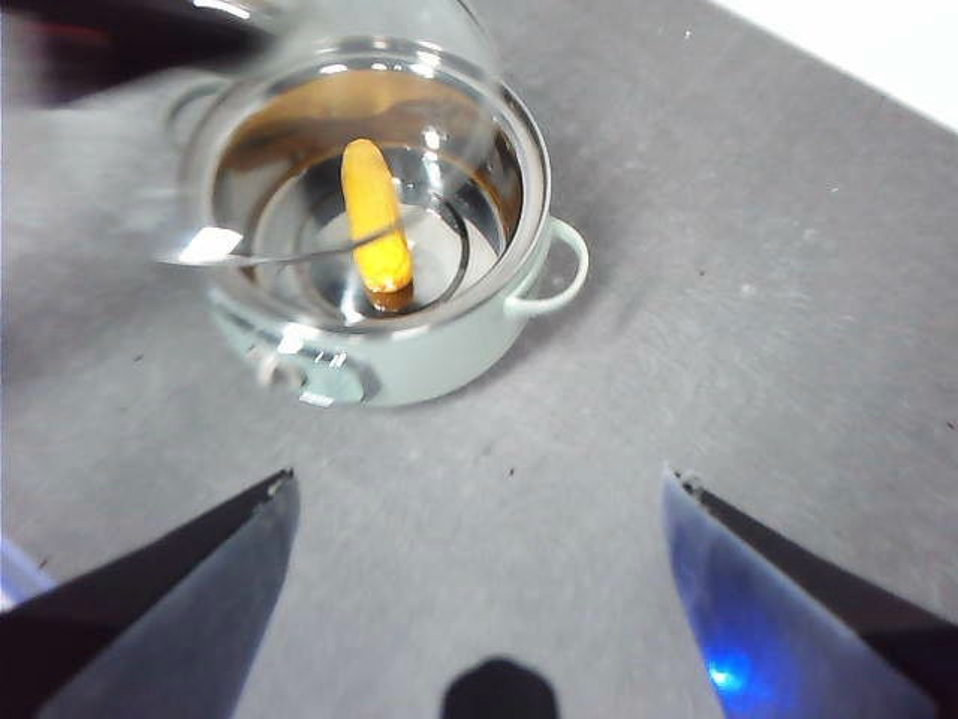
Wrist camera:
required lateral move for the stubby yellow-orange corn cob near x=374, y=222	left
forward reach from the fingertips to the stubby yellow-orange corn cob near x=374, y=222	0.345 meters
finger-to-pot near x=446, y=355 gap	0.305 meters
